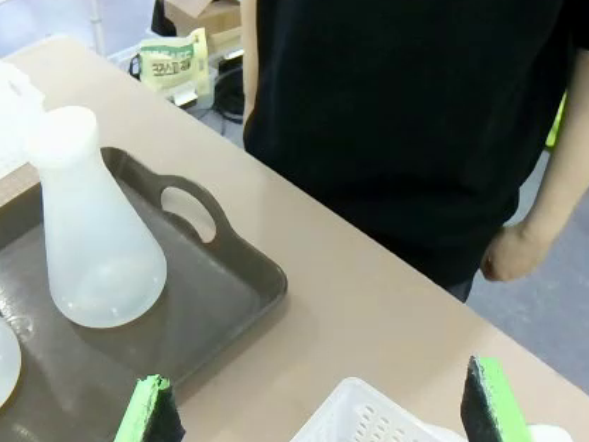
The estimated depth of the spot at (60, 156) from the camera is 29 cm.
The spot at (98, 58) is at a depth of 74 cm.
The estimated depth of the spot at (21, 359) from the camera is 38 cm.
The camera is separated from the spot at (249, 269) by 43 cm.
